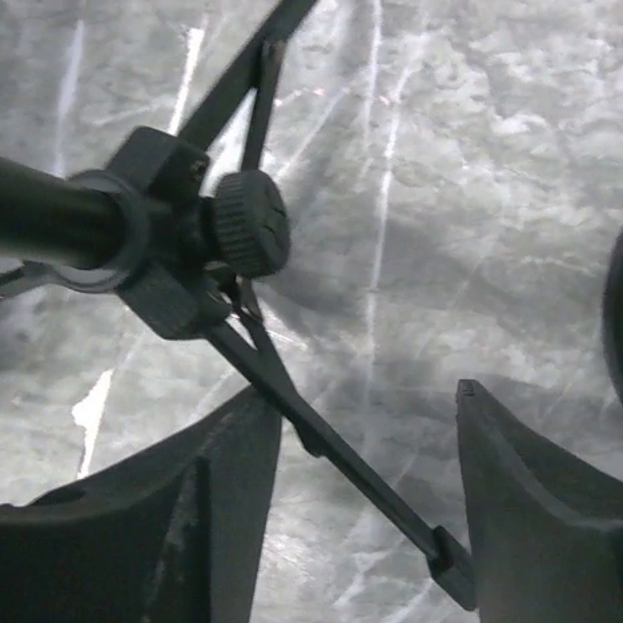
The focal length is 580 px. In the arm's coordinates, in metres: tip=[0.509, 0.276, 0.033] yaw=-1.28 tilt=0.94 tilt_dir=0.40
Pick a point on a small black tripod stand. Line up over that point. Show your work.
Small black tripod stand: pixel (115, 232)
Where the gripper would land: (381, 385)
Error right in the image ~ -0.034 m
Error up in the image ~ 0.030 m
Image right, in the arm's axes = (cos(yaw), sin(yaw)) = (cos(-1.28), sin(-1.28)) = (0.287, -0.958)
Image up, in the arm's axes = (-sin(yaw), cos(yaw)) = (0.958, 0.287)
Move = error right * image right + error up * image up = -0.034 * (0.287, -0.958) + 0.030 * (0.958, 0.287) = (0.019, 0.041) m
Goal = tip + move = (0.509, 0.276) + (0.019, 0.041) = (0.528, 0.317) m
Length of the move = sqrt(0.019**2 + 0.041**2) = 0.045 m
Lined up before the move (within 0.02 m)? 0.045 >= 0.02, so no
